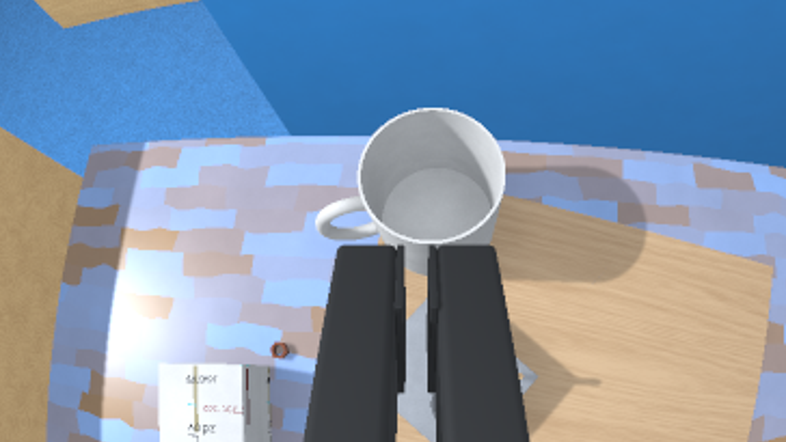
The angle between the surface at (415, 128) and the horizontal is 90 deg.
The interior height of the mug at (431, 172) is 9 centimeters.
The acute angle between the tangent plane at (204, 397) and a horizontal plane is 0 deg.
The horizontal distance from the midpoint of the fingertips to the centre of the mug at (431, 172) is 11 centimeters.
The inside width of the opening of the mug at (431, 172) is 9 centimeters.
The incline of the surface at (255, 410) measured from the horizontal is 90 deg.
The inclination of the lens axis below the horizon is 71 deg.
